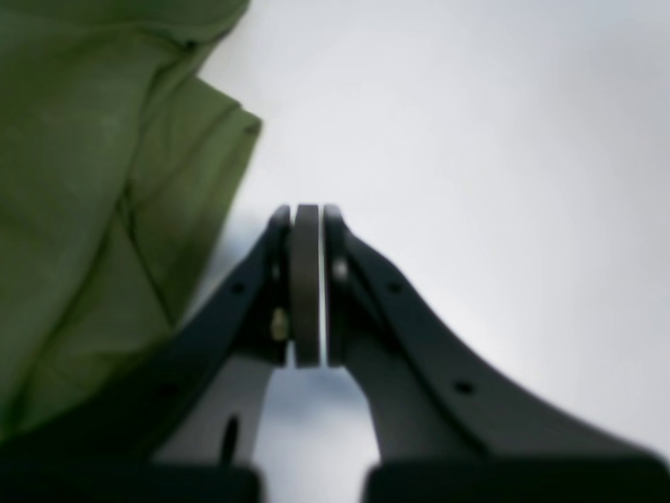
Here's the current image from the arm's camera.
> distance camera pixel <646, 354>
18.9 cm
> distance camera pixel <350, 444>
18.4 cm
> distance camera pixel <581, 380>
18.8 cm
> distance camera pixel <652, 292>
19.4 cm
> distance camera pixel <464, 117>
21.1 cm
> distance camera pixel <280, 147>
21.1 cm
